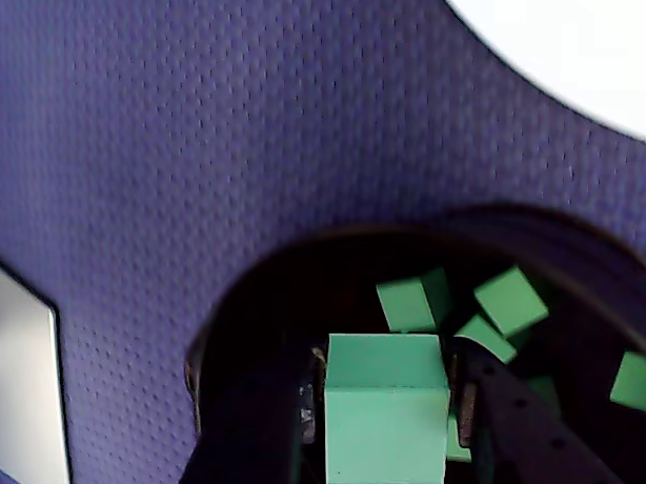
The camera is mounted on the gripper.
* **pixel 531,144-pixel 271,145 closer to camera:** pixel 531,144
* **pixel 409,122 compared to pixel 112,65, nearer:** pixel 409,122
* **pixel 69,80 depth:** 26.6cm
